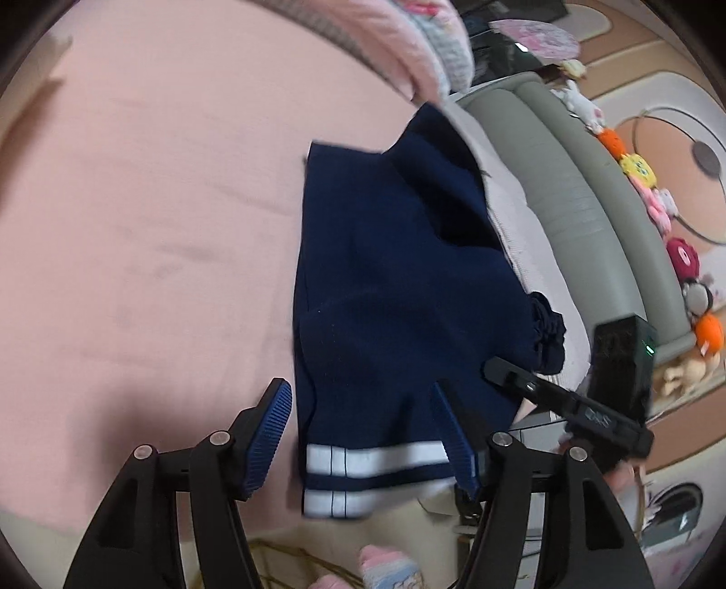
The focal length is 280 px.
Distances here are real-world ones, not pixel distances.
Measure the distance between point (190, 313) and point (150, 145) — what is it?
4.91 inches

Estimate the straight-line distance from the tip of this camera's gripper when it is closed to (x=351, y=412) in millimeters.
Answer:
26

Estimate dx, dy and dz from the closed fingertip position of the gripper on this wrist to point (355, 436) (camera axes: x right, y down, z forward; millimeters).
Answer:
(-2, 34, 8)

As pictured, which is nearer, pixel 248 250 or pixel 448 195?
pixel 248 250

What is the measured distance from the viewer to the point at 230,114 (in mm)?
178

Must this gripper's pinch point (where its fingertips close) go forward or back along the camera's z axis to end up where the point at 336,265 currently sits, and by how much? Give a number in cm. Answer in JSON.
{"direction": "forward", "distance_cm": 5.2}

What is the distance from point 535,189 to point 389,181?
3.557ft

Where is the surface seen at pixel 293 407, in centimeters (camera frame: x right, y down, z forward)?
(-3.5, 5.2, 13.8)

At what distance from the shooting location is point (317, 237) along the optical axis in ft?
0.61

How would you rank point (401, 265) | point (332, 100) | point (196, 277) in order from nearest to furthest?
1. point (196, 277)
2. point (401, 265)
3. point (332, 100)

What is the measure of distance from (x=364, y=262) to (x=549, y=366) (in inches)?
15.80

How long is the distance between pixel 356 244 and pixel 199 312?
0.12m

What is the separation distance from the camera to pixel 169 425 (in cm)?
9.3

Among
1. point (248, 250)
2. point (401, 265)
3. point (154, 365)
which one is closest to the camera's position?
point (154, 365)

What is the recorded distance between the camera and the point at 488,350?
0.685ft

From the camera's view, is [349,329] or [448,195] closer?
[349,329]

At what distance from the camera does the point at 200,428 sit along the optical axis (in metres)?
0.10

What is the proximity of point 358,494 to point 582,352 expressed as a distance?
0.87 meters

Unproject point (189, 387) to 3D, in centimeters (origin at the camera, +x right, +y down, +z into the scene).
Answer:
(-7.8, 3.6, 10.6)

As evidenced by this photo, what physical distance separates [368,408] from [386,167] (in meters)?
0.21

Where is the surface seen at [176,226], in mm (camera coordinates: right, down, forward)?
(-102, -46, 125)

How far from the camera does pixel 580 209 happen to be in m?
0.79

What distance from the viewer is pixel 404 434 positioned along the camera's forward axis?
0.15 meters

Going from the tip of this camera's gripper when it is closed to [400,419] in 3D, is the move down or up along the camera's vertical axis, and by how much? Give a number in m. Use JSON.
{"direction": "down", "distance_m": 0.029}

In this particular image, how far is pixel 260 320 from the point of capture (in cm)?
14.5

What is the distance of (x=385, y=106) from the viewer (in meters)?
0.45

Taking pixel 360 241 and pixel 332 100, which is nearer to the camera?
pixel 360 241
